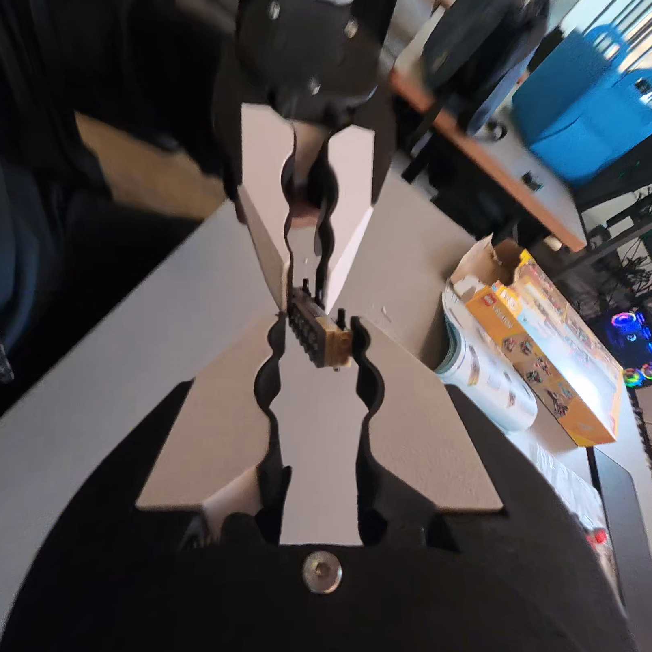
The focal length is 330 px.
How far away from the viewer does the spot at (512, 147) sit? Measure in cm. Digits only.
109.7
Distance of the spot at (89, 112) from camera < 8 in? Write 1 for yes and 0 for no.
0
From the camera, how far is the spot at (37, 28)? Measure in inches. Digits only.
9.4
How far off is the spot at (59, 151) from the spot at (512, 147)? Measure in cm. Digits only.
122.1
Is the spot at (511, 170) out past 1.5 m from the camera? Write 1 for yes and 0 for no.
0
